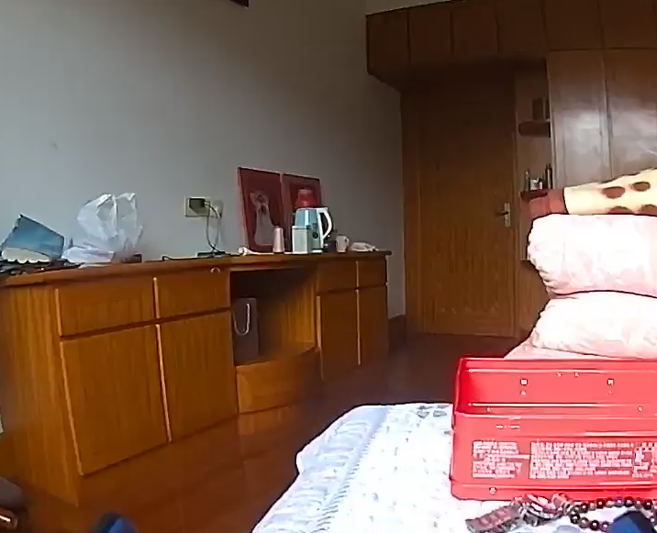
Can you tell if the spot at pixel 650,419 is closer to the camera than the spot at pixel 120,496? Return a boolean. true
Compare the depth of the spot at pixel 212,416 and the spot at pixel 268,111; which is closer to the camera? the spot at pixel 212,416
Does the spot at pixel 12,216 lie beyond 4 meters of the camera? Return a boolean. false
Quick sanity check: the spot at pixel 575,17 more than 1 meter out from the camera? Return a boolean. true
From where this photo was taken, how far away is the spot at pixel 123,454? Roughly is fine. 1.6 meters
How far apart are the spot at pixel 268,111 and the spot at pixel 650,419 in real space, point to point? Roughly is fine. 3.0 meters
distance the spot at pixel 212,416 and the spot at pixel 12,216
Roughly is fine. 1.0 meters
